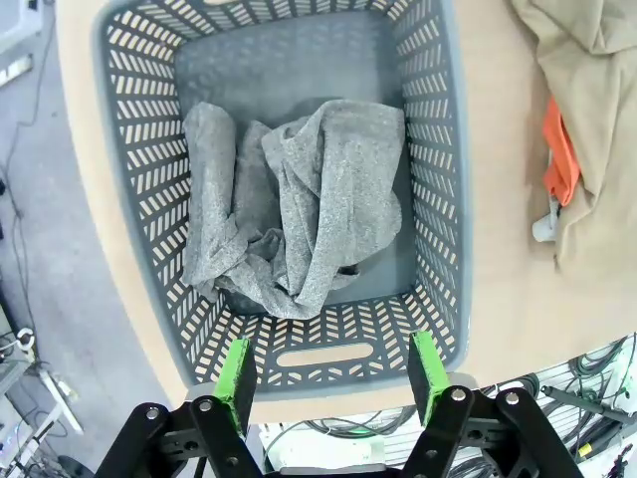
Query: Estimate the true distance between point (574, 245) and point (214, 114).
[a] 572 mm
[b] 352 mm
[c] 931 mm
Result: [b]
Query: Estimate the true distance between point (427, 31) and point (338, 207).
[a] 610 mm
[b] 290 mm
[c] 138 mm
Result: [c]
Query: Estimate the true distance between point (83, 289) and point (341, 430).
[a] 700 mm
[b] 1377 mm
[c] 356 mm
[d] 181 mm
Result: [b]
